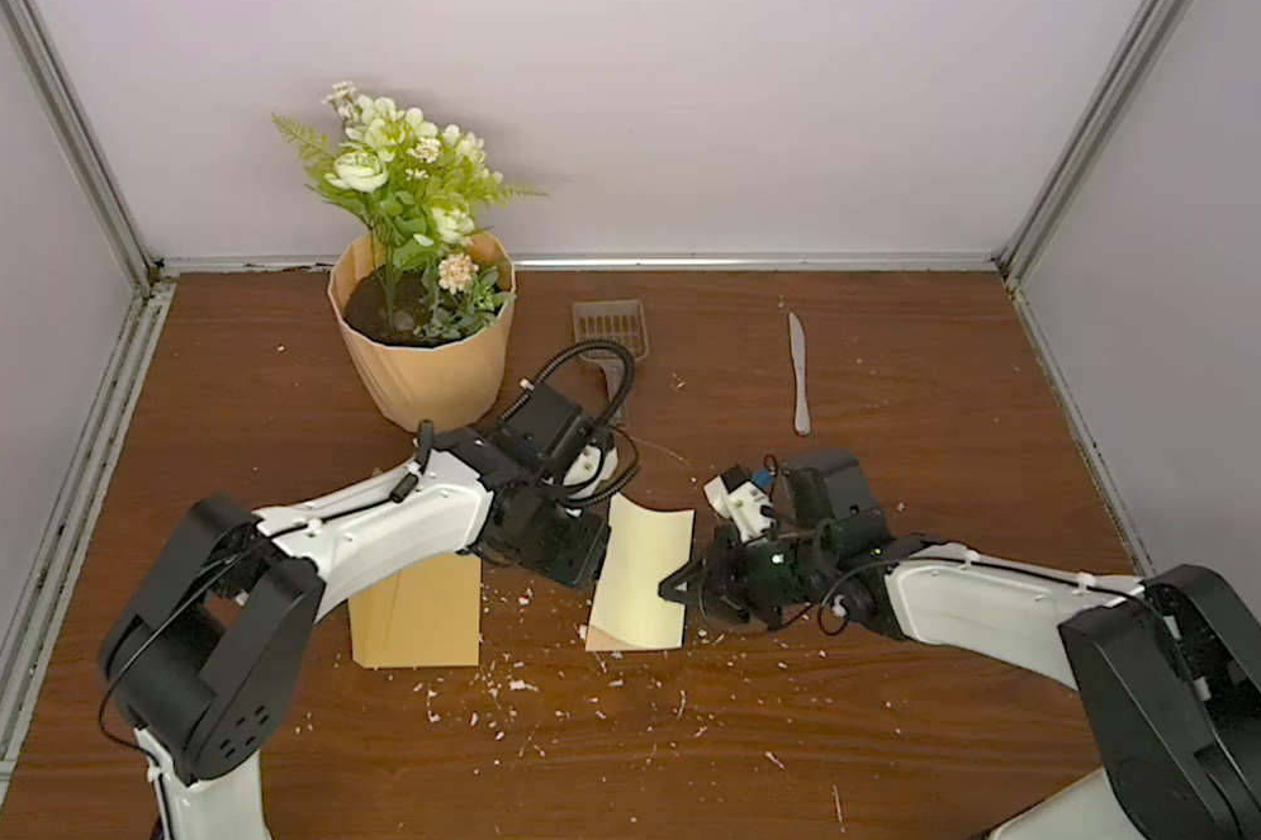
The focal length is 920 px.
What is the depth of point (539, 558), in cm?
79.9
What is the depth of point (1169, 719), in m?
0.454
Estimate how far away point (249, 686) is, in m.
0.477
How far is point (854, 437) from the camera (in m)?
1.061
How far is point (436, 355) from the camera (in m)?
0.914
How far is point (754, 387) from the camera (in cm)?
111.4
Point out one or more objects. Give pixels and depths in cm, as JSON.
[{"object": "artificial green white plant", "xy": [422, 202], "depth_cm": 87.8}]
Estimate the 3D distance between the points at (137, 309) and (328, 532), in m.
0.852
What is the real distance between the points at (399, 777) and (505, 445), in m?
0.337
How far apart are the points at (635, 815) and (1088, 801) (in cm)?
37.9
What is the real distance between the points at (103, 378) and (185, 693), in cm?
81.5
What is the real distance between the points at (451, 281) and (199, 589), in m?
0.486
